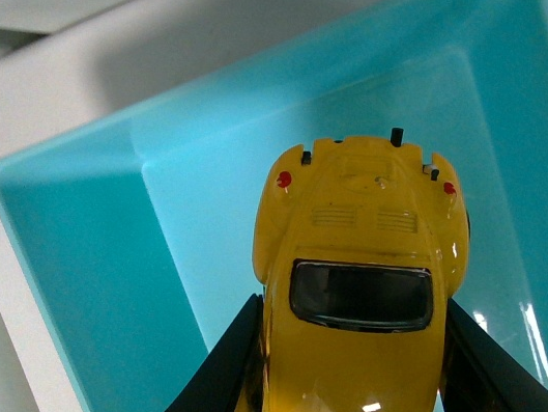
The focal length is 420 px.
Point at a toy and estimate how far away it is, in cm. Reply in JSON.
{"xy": [355, 299], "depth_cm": 7.5}
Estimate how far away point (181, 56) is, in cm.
26.3
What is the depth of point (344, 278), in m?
0.075
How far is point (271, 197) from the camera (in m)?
0.084
